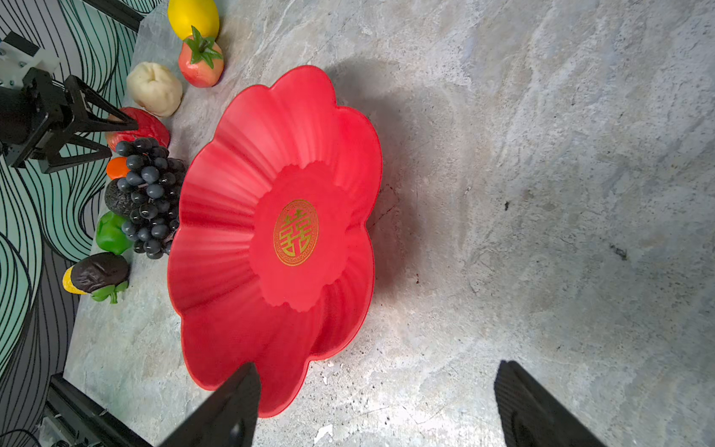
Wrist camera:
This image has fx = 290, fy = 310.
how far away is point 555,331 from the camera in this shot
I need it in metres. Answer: around 0.155 metres
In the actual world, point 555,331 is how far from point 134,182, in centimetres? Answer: around 45.5 centimetres
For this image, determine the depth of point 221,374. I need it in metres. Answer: around 0.233 metres
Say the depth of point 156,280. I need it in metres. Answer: around 0.421 metres
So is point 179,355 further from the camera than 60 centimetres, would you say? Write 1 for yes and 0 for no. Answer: 0
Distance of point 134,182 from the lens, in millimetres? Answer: around 371 millimetres
